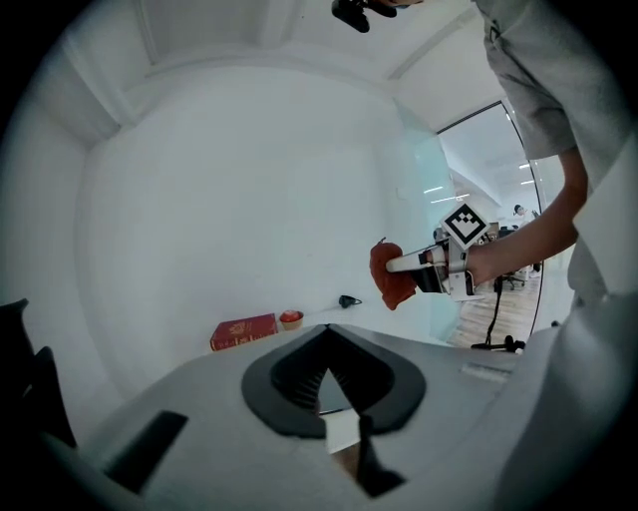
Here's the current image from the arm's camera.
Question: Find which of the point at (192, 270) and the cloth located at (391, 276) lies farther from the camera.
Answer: the point at (192, 270)

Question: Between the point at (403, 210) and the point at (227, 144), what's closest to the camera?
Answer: the point at (227, 144)

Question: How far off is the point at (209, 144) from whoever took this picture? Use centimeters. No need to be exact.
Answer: Looks like 54 centimetres.

